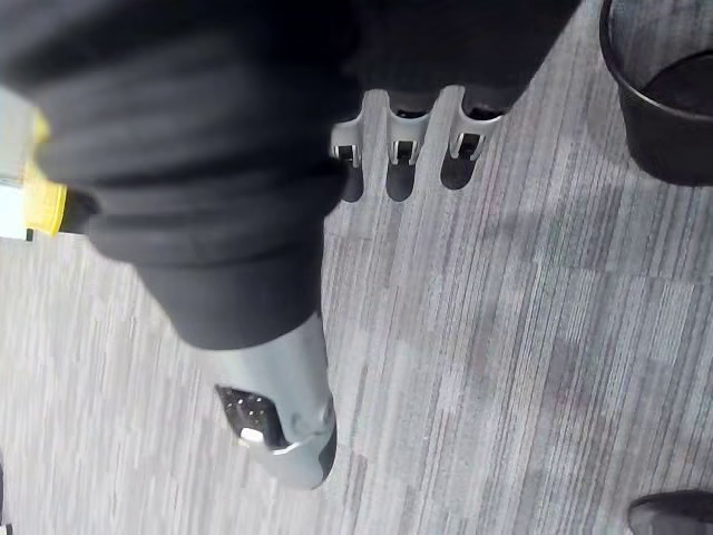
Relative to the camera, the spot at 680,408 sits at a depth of 44.7 cm.
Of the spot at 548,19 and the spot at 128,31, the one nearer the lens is the spot at 128,31.
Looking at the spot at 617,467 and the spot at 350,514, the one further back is the spot at 350,514.
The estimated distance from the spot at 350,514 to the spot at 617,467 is 49.5 cm.
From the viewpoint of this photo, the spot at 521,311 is 54.0 cm away.
